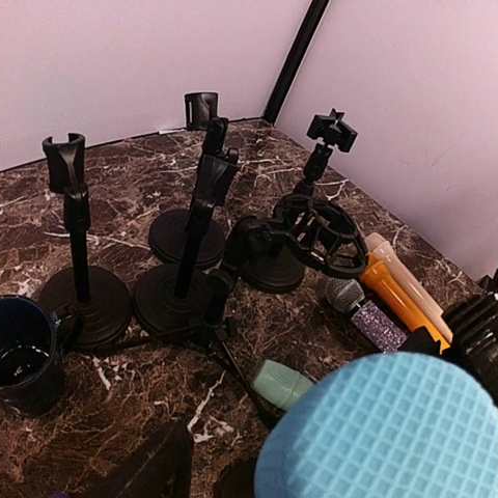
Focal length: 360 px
Query: Trimming one side off the image so that the dark blue mug is cut out, which side goes, the left or right?
Options: right | left
Result: left
Query: Hit the dark blue mug sideways toward the nearest side edge of the frame. Which way is that, right or left?
Options: left | right
Result: left
Query: Which half of a mirrored copy of this photo contains the part of the round-base stand at 107,311, right or left?
Options: left | right
Result: right
